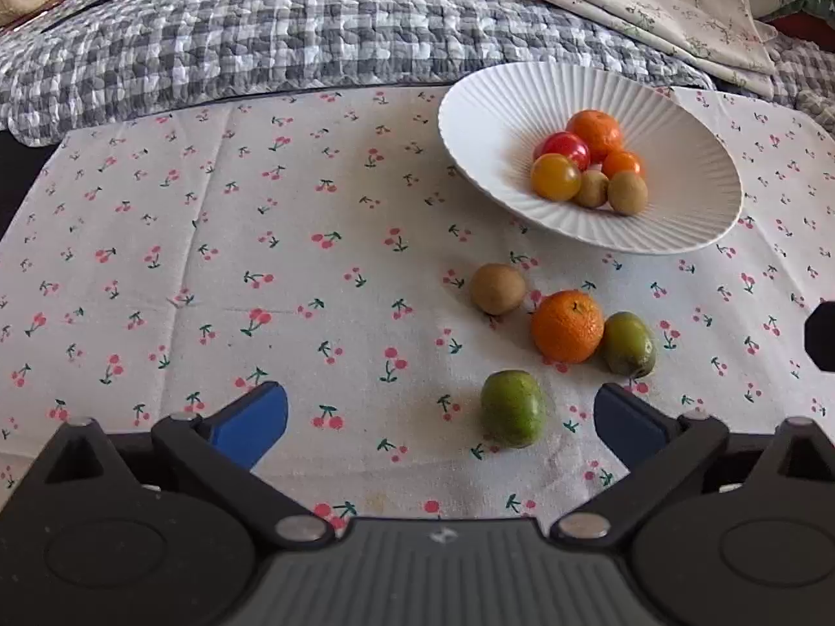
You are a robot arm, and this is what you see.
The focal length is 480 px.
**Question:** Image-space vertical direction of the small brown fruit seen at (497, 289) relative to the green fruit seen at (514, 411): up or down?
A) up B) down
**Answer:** A

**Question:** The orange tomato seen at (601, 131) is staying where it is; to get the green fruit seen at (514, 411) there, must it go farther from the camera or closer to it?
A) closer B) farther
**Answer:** B

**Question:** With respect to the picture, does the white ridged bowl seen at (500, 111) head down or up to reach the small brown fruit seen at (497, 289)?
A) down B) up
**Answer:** A

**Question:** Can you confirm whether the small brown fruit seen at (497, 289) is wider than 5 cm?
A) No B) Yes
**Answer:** A

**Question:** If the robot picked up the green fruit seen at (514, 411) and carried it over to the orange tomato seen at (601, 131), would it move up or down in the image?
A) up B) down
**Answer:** A

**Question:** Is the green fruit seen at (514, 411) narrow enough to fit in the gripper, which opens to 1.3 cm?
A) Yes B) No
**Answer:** B

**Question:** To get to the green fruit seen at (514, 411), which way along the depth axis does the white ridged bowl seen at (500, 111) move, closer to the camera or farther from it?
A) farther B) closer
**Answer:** B

